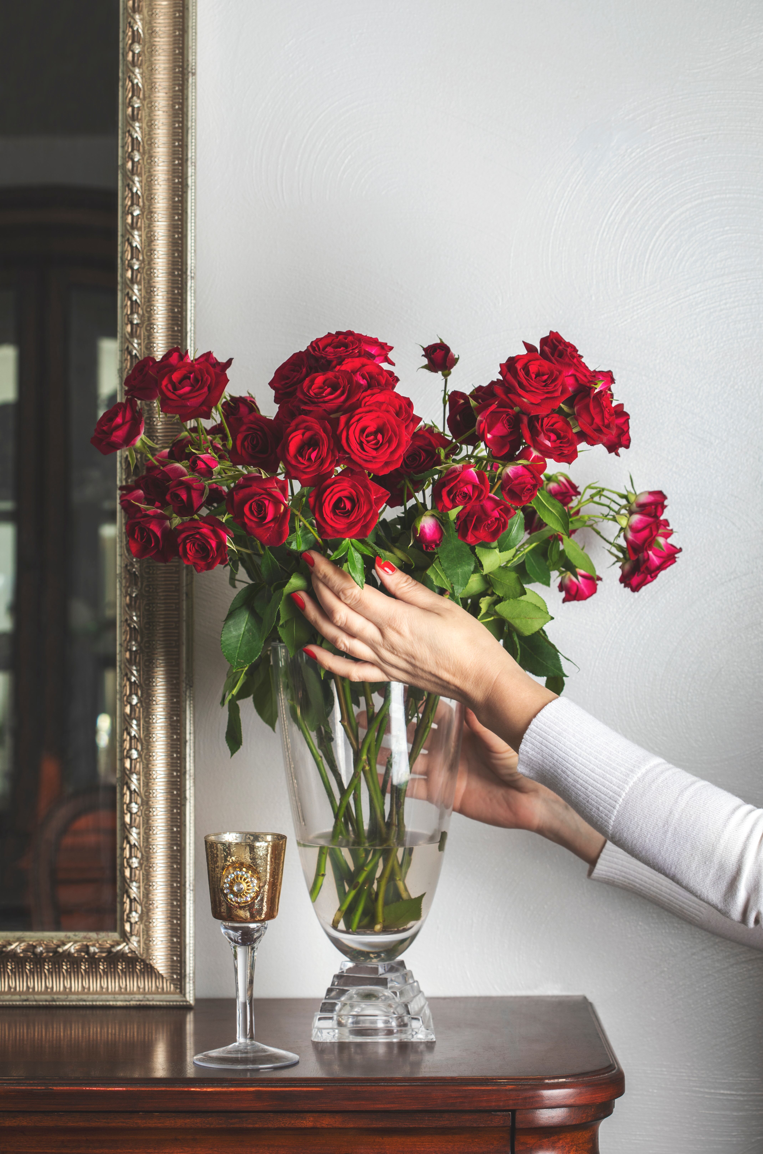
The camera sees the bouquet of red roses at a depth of 944 mm.
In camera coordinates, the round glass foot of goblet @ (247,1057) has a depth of 975 mm.
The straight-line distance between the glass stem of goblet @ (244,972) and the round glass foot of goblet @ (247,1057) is 57 mm.
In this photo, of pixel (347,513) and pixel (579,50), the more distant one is pixel (579,50).
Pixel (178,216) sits 1198 mm from the camera.
